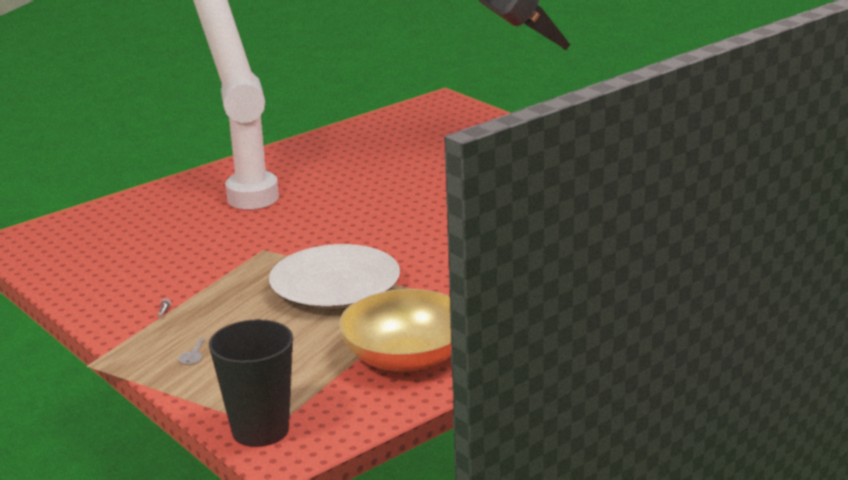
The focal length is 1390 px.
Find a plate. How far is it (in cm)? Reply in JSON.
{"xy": [334, 275], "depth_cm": 180.9}
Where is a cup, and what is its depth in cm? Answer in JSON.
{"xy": [255, 381], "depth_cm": 142.5}
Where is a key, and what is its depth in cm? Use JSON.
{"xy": [192, 355], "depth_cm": 164.2}
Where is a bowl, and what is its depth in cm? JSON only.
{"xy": [399, 329], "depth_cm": 166.9}
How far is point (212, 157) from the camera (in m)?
3.83
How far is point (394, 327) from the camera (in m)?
1.67
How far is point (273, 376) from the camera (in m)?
1.43
